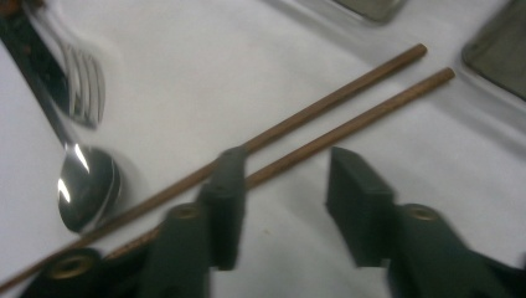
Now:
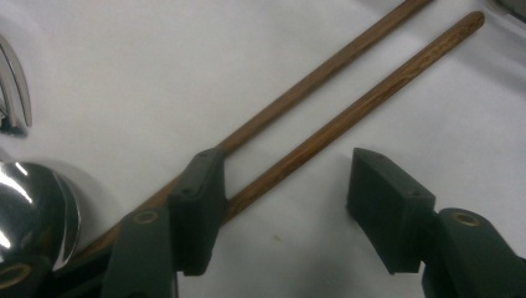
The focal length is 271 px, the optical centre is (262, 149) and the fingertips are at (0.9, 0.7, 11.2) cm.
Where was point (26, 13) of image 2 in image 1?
[116, 46]
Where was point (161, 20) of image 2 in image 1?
[206, 58]
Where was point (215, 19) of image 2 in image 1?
[244, 60]
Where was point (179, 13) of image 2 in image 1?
[219, 54]
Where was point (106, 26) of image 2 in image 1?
[166, 59]
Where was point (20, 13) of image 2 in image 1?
[112, 46]
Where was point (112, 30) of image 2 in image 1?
[170, 62]
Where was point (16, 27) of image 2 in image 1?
[107, 55]
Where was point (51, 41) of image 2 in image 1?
[127, 66]
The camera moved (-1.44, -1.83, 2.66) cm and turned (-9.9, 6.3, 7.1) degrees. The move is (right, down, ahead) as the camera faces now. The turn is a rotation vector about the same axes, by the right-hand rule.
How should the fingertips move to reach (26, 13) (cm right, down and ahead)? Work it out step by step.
In image 1: (116, 46)
Lens distortion: small
Without the rotation = (116, 46) rotated by (9.9, -6.3, -7.1) degrees = (43, 2)
Parallax in x = 43 - 26 = 17 px
Pixels from centre = 43 - 262 = -219 px
Depth = (focal length * move right - pixels from centre * move ahead) / parallax = (271 * (-1.44) - (-219) * 2.66) / 17 = (-390.24 - (-582.54)) / 17 = 192.3 / 17 = 11.3 cm
Right of the camera = (x - centre x) * depth / focal length = (26 - 262) * 11.3 / 271 = -9.8 cm
Down from the camera = (y - centre y) * depth / focal length = (13 - 149) * 11.3 / 271 = -5.7 cm
From the fingertips = (right, down, depth) - fingertips = (-9.8, -5.7, 11.3) - (0.9, 0.7, 11.2) = (-10.7, -6.4, 0.1) cm
Would closing now pinch that exact spot? no
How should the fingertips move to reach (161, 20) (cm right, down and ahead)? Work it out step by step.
In image 1: (206, 58)
Lens distortion: small
Without the rotation = (206, 58) rotated by (9.9, -6.3, -7.1) degrees = (153, 9)
Parallax in y = 9 - 20 = -11 px
Pixels from centre = 9 - 149 = -140 px
Depth = (focal length * move down - pixels from centre * move ahead) / parallax = (271 * (-1.83) - (-140) * 2.66) / (-11) = (-495.93 - (-372.4)) / (-11) = -123.53 / (-11) = 11.2 cm
Right of the camera = (x - centre x) * depth / focal length = (161 - 262) * 11.2 / 271 = -4.2 cm
Down from the camera = (y - centre y) * depth / focal length = (20 - 149) * 11.2 / 271 = -5.3 cm
From the fingertips = (right, down, depth) - fingertips = (-4.2, -5.3, 11.2) - (0.9, 0.7, 11.2) = (-5.1, -6.0, 0.0) cm
Would closing now pinch that exact spot? no
